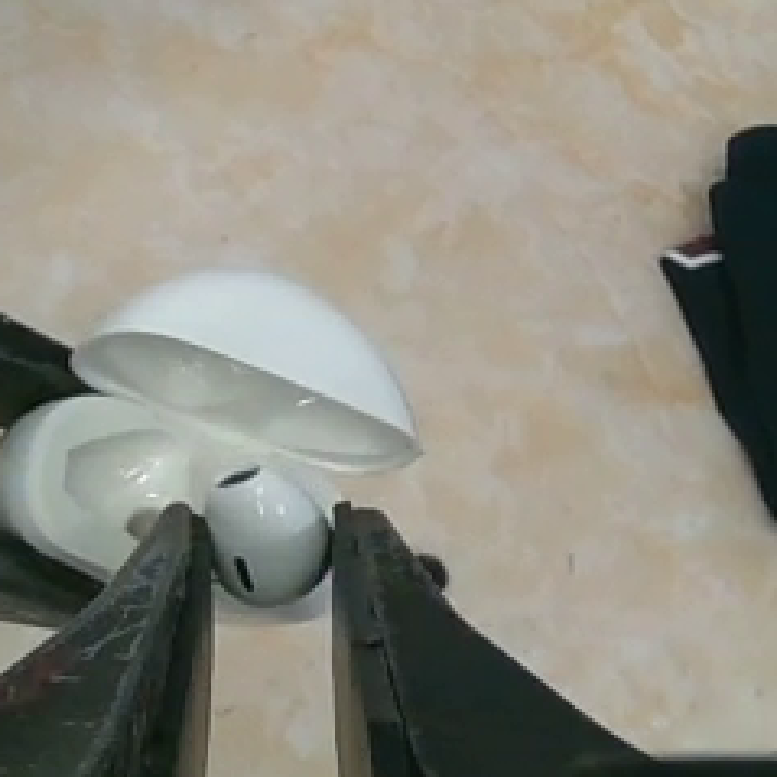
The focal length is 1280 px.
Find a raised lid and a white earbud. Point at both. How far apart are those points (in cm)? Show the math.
Raised lid: at (245, 362), depth ≈ 15.1 cm
White earbud: at (271, 534), depth ≈ 13.9 cm
Difference across the image ≈ 1.9 cm
Depth difference = 15.1 - 13.9 = 1.2 cm
Straight-line distance = √(difference across the image² + depth difference²) = √(1.9² + 1.2²) = 2.2 cm
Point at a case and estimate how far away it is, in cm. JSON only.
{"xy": [89, 469], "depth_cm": 15.1}
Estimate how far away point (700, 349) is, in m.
0.530
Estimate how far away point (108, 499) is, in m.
0.151
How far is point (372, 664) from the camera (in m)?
0.098
